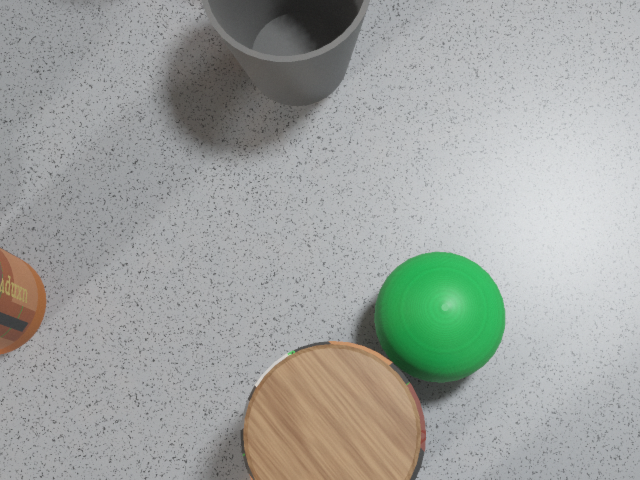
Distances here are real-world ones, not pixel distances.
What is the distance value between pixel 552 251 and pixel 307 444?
0.644 feet

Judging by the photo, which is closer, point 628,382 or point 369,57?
point 628,382

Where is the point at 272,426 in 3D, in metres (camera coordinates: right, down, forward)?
(-0.021, 0.081, 0.423)

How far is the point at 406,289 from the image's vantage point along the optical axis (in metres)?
0.48

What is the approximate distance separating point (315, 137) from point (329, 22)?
6.8cm

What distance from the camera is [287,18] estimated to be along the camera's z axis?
1.870 ft

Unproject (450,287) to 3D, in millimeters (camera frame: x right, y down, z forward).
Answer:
(63, 23, 472)

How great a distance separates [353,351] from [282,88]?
0.535ft

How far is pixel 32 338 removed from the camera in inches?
21.26

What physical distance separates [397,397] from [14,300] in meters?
0.20

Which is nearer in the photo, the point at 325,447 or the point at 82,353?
the point at 325,447

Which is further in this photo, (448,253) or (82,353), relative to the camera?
(82,353)

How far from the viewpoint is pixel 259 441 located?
422 millimetres

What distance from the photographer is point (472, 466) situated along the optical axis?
1.696 feet

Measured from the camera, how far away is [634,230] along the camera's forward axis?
0.54 metres

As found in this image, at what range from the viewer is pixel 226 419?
527 mm

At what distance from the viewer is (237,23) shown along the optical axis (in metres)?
0.53

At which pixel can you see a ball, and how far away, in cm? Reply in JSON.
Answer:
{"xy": [439, 317], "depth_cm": 46.8}
